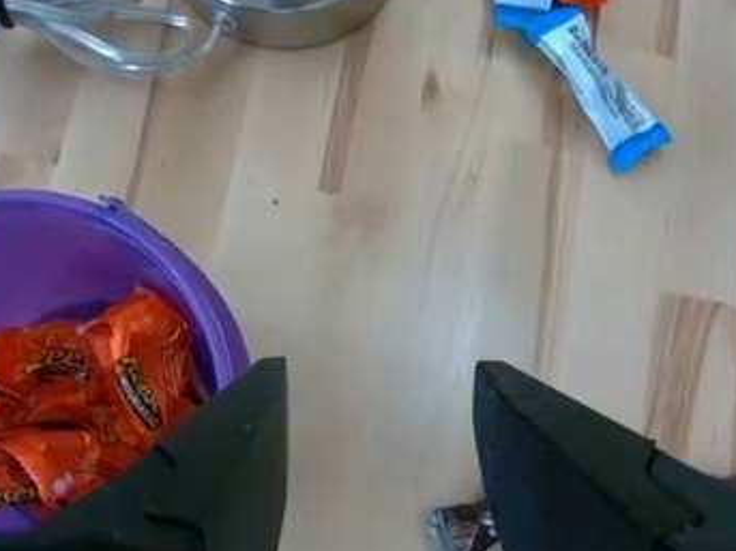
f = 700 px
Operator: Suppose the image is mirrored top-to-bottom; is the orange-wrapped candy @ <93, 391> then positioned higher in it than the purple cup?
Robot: Yes
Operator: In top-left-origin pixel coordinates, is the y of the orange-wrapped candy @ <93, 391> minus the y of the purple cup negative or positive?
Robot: Positive
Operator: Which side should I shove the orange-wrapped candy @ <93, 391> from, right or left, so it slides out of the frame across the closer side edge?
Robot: Right
